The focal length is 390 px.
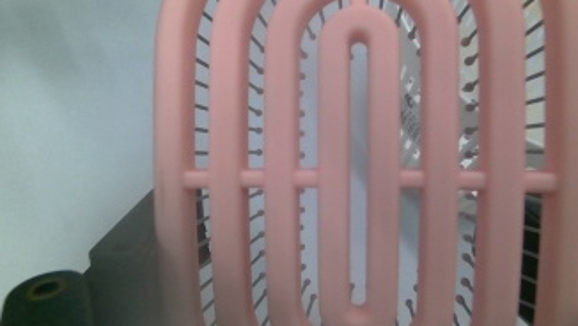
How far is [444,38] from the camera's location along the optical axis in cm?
6.3

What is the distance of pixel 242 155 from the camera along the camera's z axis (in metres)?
0.07

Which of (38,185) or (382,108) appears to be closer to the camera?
(382,108)

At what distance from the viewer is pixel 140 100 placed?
0.942ft

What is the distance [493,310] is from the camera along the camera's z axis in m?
0.06

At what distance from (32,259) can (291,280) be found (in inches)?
8.96

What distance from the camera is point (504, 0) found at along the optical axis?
0.202ft

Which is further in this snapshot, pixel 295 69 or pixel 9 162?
pixel 9 162

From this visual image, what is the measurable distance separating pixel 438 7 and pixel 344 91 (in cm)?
2.1

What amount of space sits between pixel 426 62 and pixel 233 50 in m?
0.03

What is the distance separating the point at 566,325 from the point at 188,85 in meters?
0.08

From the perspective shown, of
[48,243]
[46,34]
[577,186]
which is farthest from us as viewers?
[46,34]

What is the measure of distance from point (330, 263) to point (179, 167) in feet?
0.11

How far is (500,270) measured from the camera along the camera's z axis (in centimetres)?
6.2

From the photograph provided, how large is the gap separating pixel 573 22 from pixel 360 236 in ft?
0.63

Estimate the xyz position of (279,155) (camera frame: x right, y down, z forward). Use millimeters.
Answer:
(-2, -1, 67)

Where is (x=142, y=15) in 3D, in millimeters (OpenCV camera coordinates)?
(-120, -122, 325)

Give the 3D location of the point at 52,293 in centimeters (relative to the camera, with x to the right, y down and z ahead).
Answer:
(-4.0, 2.2, 6.5)

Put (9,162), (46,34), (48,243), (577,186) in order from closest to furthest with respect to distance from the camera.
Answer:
(577,186), (48,243), (9,162), (46,34)

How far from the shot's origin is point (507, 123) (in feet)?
0.20

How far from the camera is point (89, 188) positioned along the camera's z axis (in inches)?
10.01

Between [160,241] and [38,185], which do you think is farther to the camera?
[38,185]

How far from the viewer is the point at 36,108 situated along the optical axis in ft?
0.92
